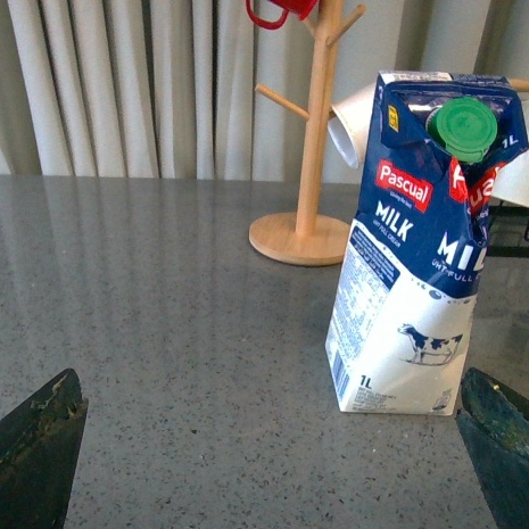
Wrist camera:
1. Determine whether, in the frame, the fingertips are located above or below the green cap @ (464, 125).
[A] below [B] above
A
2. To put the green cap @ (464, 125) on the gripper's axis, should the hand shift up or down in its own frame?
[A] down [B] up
B
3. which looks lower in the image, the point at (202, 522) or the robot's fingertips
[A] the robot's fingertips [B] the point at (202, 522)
B
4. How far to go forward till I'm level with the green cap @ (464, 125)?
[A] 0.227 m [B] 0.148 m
B
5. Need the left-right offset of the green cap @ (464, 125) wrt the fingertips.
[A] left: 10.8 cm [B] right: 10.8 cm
B
